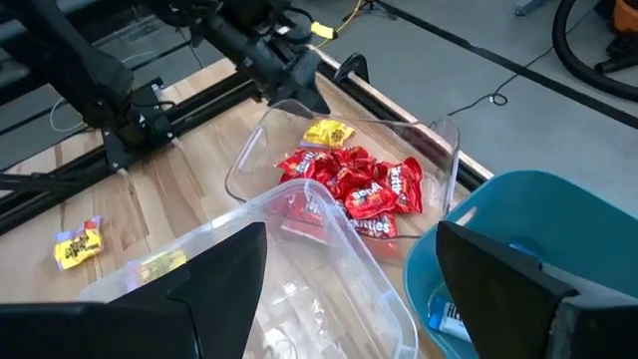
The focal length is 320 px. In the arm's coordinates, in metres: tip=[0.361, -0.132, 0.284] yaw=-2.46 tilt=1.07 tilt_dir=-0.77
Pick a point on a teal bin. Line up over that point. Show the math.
Teal bin: at (530, 209)
Going straight down, the gripper lands: below the picture
Offset right in the picture ≈ 0.159 m
Offset up in the picture ≈ 0.132 m
Picture right, in the arm's axes = (cos(yaw), sin(yaw)) = (cos(-2.46), sin(-2.46)) = (-0.777, -0.630)
Picture up, in the arm's axes = (-sin(yaw), cos(yaw)) = (0.630, -0.777)
Move = offset right * picture right + offset up * picture up = 0.159 * (-0.777, -0.630) + 0.132 * (0.630, -0.777) = (-0.040, -0.203) m
Goal = tip + move = (0.361, -0.132) + (-0.040, -0.203) = (0.321, -0.335) m
Length of the move = sqrt((-0.040)^2 + (-0.203)^2) = 0.207 m
Lined up to begin with (within 0.02 m)? 0.207 >= 0.02, so no
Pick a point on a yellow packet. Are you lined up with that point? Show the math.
Yellow packet: at (329, 133)
Going straight down, the gripper lands: below the picture
Offset right in the picture ≈ -0.059 m
Offset up in the picture ≈ 0.339 m
Picture right, in the arm's axes = (cos(yaw), sin(yaw)) = (cos(-2.46), sin(-2.46)) = (-0.777, -0.630)
Picture up, in the arm's axes = (-sin(yaw), cos(yaw)) = (0.630, -0.777)
Move = offset right * picture right + offset up * picture up = -0.059 * (-0.777, -0.630) + 0.339 * (0.630, -0.777) = (0.259, -0.226) m
Goal = tip + move = (0.361, -0.132) + (0.259, -0.226) = (0.620, -0.358) m
Length of the move = sqrt(0.259^2 + (-0.226)^2) = 0.344 m
Lined up (within 0.02 m)? 0.344 >= 0.02, so no
